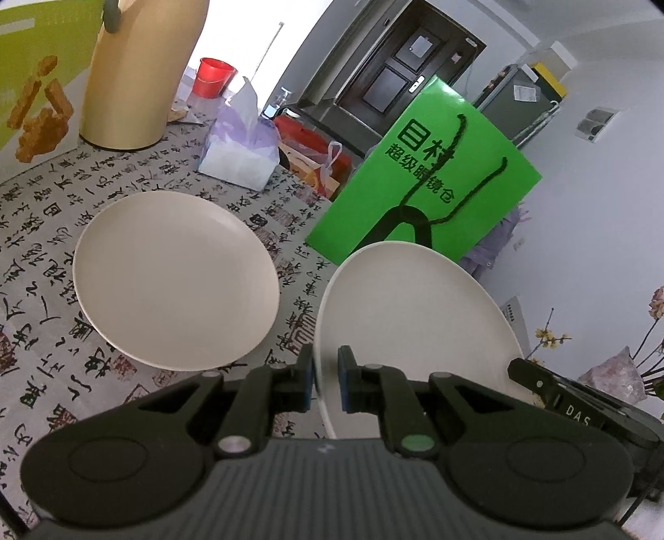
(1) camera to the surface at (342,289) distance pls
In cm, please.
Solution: Somewhere near 19.2 cm.
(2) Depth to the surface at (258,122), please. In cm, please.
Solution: That's 44.1 cm.
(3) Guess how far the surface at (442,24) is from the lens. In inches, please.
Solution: I'd estimate 130.9 in.
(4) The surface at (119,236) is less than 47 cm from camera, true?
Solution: yes
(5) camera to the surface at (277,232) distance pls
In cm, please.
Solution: The camera is 42.4 cm from the surface at (277,232).
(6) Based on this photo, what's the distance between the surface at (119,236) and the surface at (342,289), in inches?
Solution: Approximately 9.3 in.
